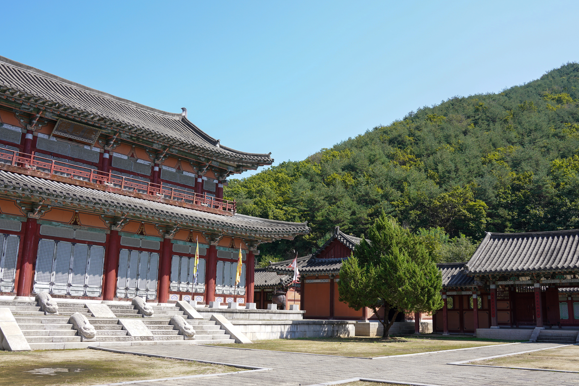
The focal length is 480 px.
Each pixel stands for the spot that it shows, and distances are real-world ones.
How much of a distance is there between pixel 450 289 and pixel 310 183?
42.7m

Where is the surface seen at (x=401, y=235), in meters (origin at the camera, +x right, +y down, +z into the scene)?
(5.18, 1.95, 22.40)

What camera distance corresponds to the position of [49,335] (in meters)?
14.5

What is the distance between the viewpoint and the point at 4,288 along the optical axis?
1838cm

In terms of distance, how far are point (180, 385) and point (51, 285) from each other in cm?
1407

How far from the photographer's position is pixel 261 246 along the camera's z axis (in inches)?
2598

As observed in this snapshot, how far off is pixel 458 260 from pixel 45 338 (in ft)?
121

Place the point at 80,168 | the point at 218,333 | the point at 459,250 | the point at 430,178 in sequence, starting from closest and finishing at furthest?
the point at 218,333, the point at 80,168, the point at 459,250, the point at 430,178

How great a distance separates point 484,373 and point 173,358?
7.02 metres

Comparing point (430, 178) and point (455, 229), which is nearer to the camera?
point (455, 229)

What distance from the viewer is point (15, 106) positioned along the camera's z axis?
2005 cm

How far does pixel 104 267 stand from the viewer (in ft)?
69.0

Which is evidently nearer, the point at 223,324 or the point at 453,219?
the point at 223,324

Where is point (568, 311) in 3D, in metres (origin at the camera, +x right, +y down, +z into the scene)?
(14.61, 6.23, 25.40)

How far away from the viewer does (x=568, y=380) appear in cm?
934

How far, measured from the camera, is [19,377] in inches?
334

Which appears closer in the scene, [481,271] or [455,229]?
[481,271]

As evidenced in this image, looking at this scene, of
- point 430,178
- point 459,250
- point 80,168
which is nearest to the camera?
point 80,168

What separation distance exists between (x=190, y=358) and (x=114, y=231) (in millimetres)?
11273

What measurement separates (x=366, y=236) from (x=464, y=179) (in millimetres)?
20182

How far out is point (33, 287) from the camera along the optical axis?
62.7 feet

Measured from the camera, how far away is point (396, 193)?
65.8m

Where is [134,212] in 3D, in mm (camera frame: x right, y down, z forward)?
(-6352, 814, 20017)
